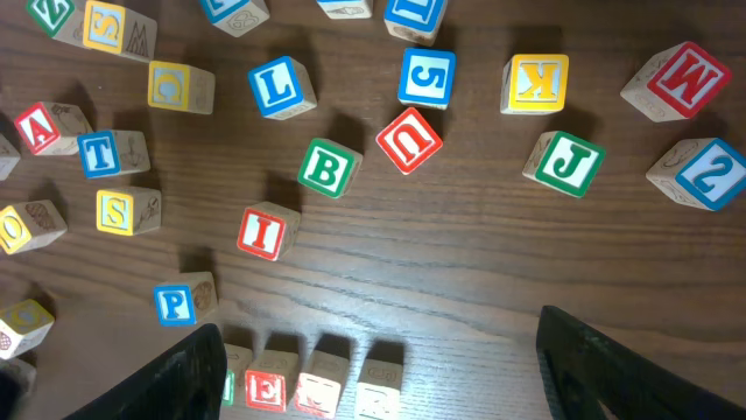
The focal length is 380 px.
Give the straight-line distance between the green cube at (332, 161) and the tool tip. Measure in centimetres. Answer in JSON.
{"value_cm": 15.7}

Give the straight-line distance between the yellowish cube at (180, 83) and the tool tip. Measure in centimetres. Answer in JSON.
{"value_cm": 22.8}

